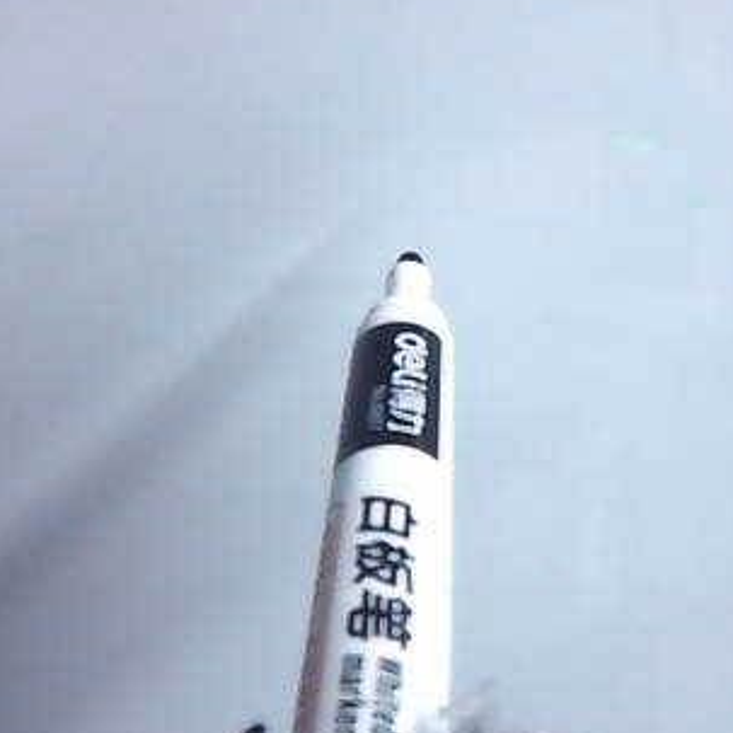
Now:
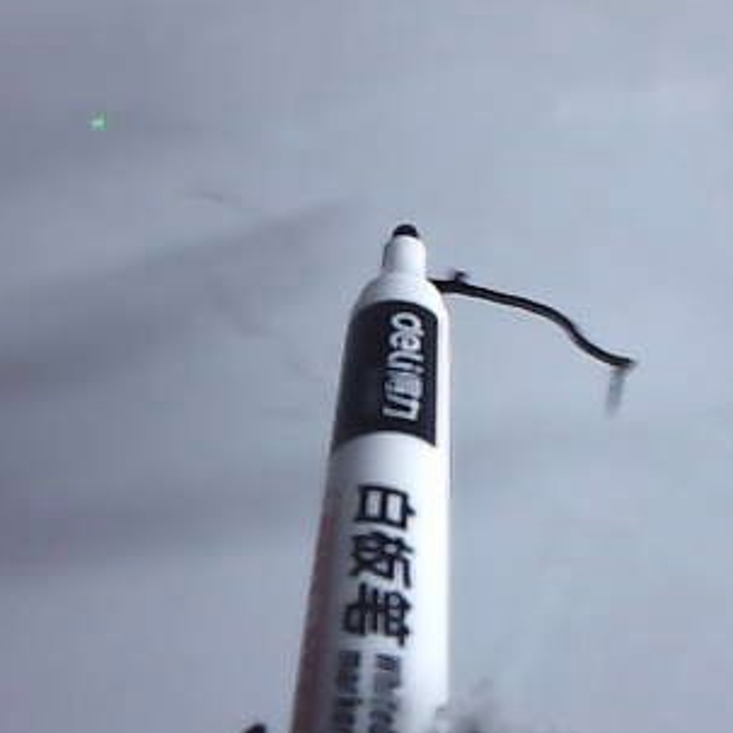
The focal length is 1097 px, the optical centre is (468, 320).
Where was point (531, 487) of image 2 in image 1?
[122, 20]
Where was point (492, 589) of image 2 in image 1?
[150, 142]
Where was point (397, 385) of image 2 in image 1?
moved
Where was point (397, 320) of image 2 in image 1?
moved
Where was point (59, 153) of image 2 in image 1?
out of view
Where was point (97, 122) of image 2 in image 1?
out of view
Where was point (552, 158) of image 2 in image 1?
out of view
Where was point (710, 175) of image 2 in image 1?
out of view
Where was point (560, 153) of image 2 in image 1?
out of view
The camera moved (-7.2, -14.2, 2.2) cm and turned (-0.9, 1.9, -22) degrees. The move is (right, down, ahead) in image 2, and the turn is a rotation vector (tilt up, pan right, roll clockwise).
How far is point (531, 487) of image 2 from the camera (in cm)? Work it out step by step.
Same point in image 1: (122, 20)
Lens distortion: small
Corrected for the turn = (122, 20) rotated by (0.9, -1.9, 22) degrees = (224, -118)
Shift in y = -118 - 487 = -605 px
Pixels from centre = -118 - 320 = -438 px
Depth = (focal length × move down - pixels from centre × move ahead) / shift = (1097 × (-14.2) - (-438) × 2.2) / (-605) = (-15577.4 - (-963.6)) / (-605) = -14613.8 / (-605) = 24.2 cm
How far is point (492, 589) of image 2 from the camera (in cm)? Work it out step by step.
Same point in image 1: (150, 142)
Lens distortion: small
Corrected for the turn = (150, 142) rotated by (0.9, -1.9, 22) degrees = (205, 8)
Shift in y = 8 - 589 = -581 px
Pixels from centre = 8 - 320 = -312 px
Depth = (focal length × move down - pixels from centre × move ahead) / shift = (1097 × (-14.2) - (-312) × 2.2) / (-581) = (-15577.4 - (-686.4)) / (-581) = -14891 / (-581) = 25.6 cm
